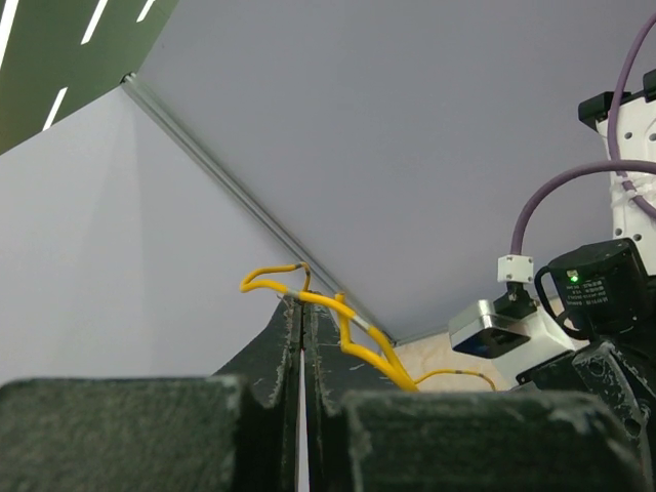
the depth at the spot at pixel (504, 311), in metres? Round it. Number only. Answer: 0.30
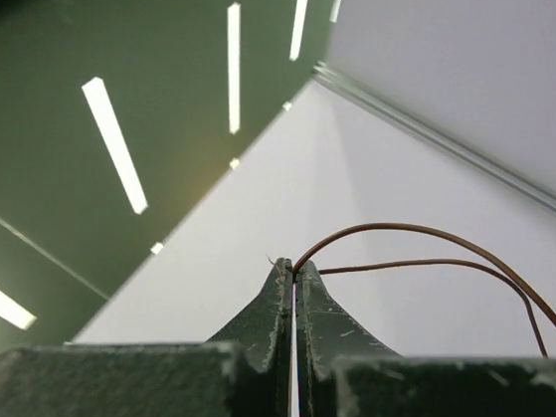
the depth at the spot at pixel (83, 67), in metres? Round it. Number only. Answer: 1.17
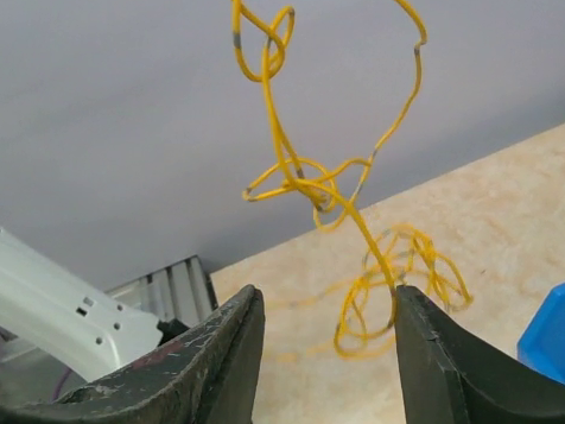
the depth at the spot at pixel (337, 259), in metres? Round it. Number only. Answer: 0.70
